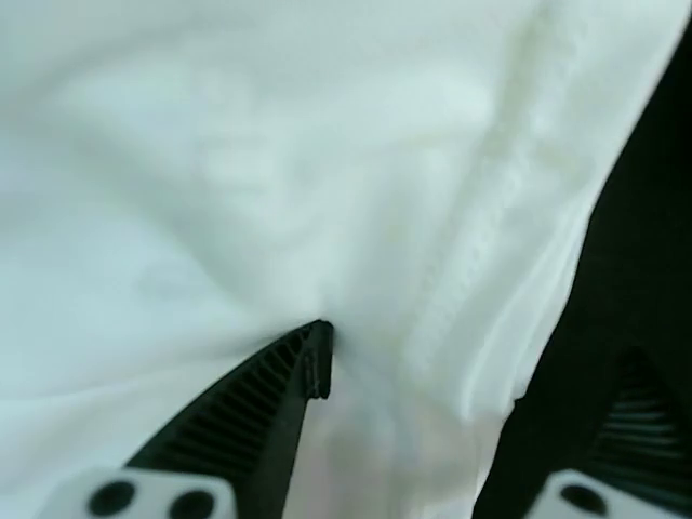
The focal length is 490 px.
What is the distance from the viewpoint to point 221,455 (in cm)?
9.4

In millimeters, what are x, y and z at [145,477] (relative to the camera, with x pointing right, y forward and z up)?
(-32, 82, -37)

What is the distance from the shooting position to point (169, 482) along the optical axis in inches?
3.22

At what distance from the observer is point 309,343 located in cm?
13.0

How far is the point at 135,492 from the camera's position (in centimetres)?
8.0

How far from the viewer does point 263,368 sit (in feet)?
0.381

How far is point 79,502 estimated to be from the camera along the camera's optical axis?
3.00 inches

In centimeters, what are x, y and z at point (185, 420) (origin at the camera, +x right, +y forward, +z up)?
(-3.1, 10.0, -3.4)

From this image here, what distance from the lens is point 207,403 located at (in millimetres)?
104

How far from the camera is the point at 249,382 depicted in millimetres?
112

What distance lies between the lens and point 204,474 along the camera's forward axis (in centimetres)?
9.0
